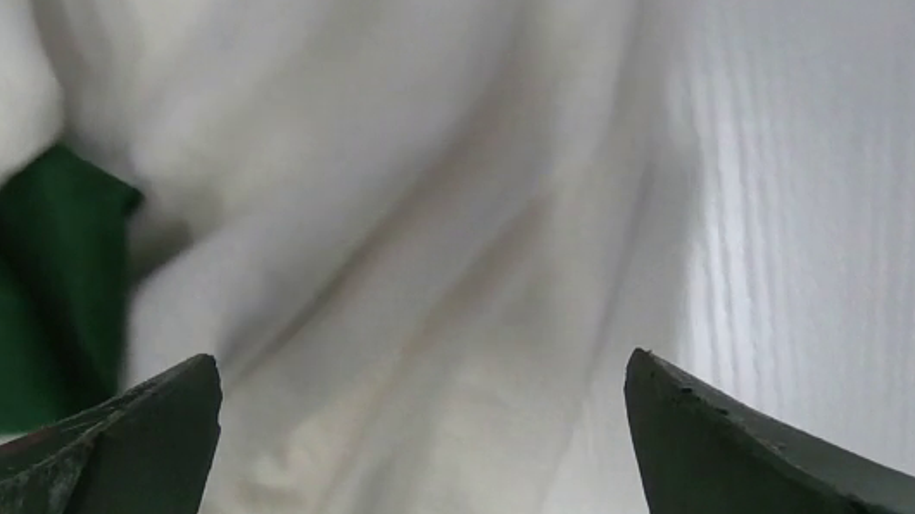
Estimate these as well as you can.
[request] Do you know how far the fingertips are from the green sleeve at 11,304? In cm, please. Digits only.
[reply] 9.5
